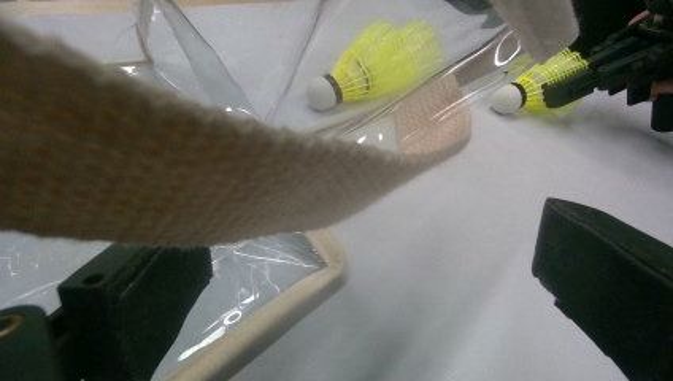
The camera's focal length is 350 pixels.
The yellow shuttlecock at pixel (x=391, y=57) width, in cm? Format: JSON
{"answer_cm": 5.3}
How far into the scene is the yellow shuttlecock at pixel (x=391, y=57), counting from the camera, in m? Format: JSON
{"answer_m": 0.274}
